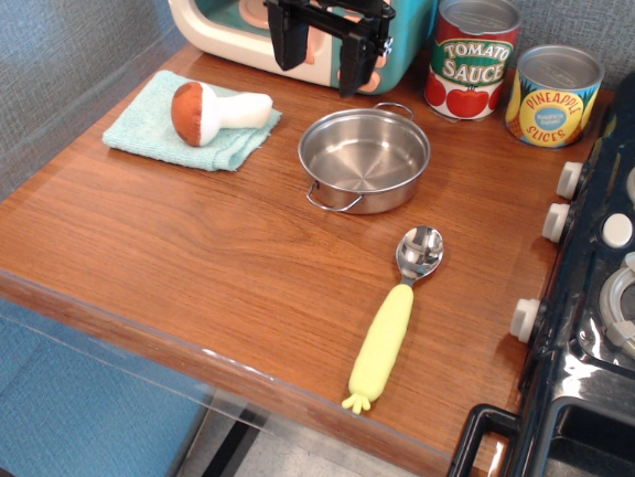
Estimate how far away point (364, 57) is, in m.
0.435
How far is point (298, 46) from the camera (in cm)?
48.4
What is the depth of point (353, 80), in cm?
44.6
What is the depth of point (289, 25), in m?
0.463
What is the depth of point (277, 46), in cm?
47.1
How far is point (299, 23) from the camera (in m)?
0.472
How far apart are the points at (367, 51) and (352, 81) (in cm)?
2.3
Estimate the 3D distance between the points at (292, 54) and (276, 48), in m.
0.015
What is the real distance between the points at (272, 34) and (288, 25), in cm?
1.3
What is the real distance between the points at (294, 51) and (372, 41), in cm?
7.7
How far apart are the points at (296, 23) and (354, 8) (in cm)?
6.5
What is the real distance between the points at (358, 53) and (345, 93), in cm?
3.5
